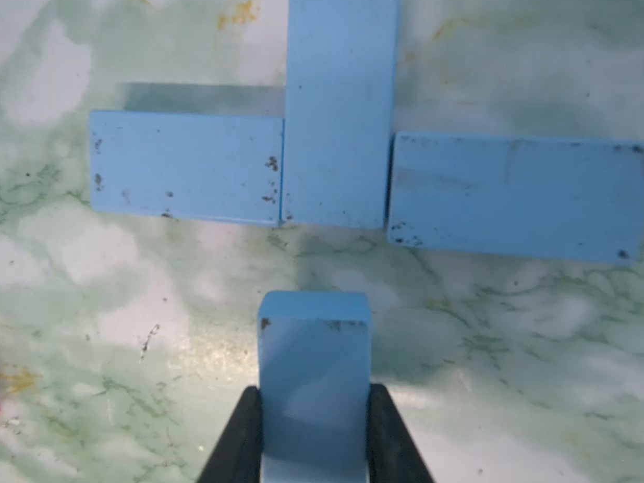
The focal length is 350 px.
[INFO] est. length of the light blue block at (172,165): 58 millimeters
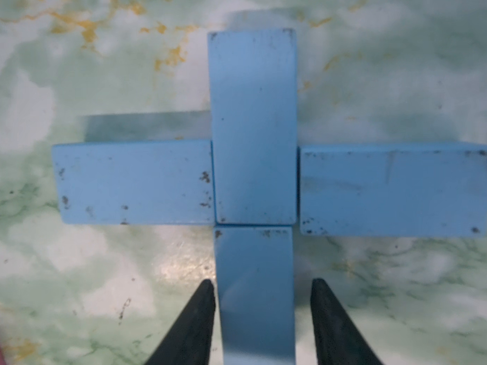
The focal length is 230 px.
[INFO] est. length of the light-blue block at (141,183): 58 millimeters
